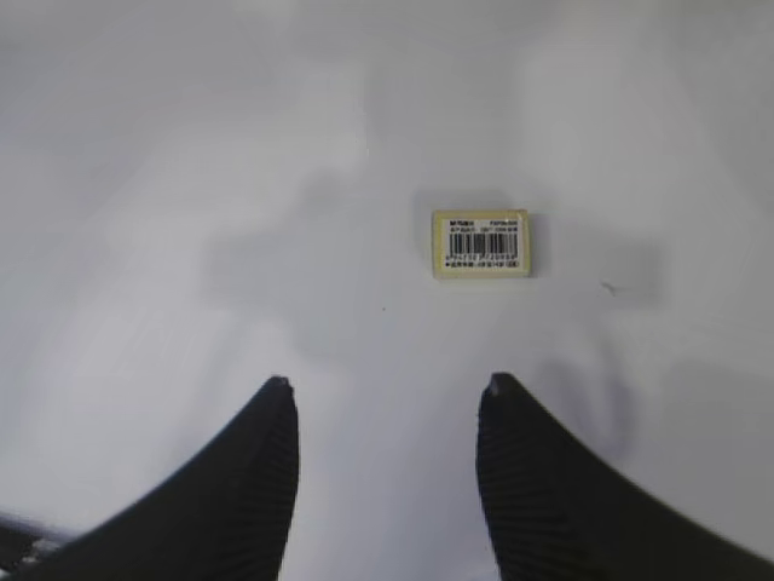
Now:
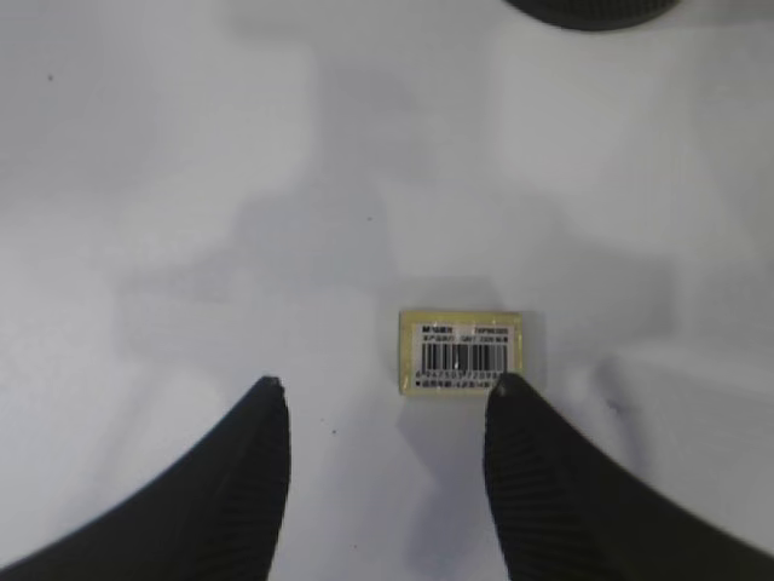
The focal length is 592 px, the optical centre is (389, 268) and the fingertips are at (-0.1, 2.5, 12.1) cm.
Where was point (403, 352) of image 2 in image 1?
[435, 241]
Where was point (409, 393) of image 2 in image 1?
[440, 272]
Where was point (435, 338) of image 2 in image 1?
[460, 229]
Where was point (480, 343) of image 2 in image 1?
[495, 232]
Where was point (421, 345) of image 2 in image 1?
[449, 235]
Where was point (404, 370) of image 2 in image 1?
[436, 255]
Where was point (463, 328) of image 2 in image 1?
[482, 222]
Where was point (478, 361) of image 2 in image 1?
[494, 246]
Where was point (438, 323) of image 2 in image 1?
[462, 219]
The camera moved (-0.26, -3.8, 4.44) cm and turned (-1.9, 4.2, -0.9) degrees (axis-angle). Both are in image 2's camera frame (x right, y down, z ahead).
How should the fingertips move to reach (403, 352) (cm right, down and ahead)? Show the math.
Match in image 1: (435, 241)
Lens distortion: small
Without the rotation = (435, 241) rotated by (1.9, -4.2, 0.9) degrees = (392, 222)
Shift in y = 222 - 352 = -130 px
Pixels from centre = 222 - 268 = -46 px
Depth = (focal length * move down - pixels from centre * move ahead) / shift = (592 * (-3.8) - (-46) * 4.44) / (-130) = (-2249.6 - (-204.24)) / (-130) = -2045.36 / (-130) = 15.7 cm
Right of the camera = (x - centre x) * depth / focal length = (403 - 389) * 15.7 / 592 = 0.4 cm
Down from the camera = (y - centre y) * depth / focal length = (352 - 268) * 15.7 / 592 = 2.2 cm
Offset = (right, down, depth) - fingertips = (0.4, 2.2, 15.7) - (-0.1, 2.5, 12.1) = (0.5, -0.3, 3.6) cm
Would closing now pinch that exact spot? no
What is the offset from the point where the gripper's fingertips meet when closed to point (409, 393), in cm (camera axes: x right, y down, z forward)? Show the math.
Match in image 1: (440, 272)
Lens distortion: small
Without the rotation = (440, 272) rotated by (1.9, -4.2, 0.9) degrees = (397, 253)
Shift in y = 253 - 393 = -140 px
Pixels from centre = 253 - 268 = -15 px
Depth = (focal length * move down - pixels from centre * move ahead) / shift = (592 * (-3.8) - (-15) * 4.44) / (-140) = (-2249.6 - (-66.6)) / (-140) = -2183 / (-140) = 15.6 cm
Right of the camera = (x - centre x) * depth / focal length = (409 - 389) * 15.6 / 592 = 0.5 cm
Down from the camera = (y - centre y) * depth / focal length = (393 - 268) * 15.6 / 592 = 3.3 cm
Offset = (right, down, depth) - fingertips = (0.5, 3.3, 15.6) - (-0.1, 2.5, 12.1) = (0.6, 0.8, 3.5) cm
Would closing now pinch that exact spot? no
